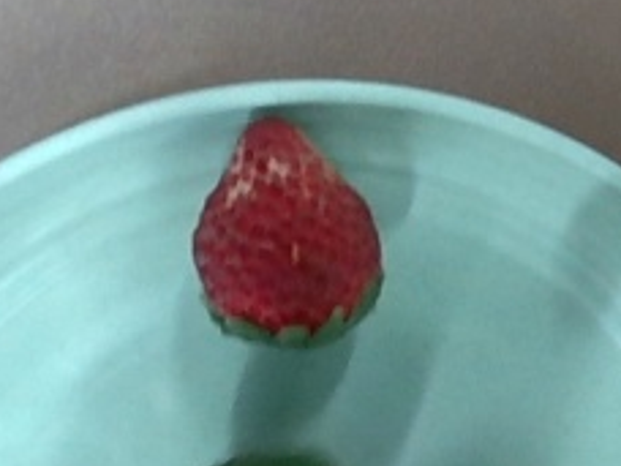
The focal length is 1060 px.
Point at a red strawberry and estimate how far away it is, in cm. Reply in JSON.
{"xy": [284, 243], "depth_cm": 16.3}
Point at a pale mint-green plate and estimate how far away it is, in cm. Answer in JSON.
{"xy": [570, 401], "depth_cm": 19.9}
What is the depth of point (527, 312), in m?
0.195
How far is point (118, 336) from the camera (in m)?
0.186
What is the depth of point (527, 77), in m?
0.197
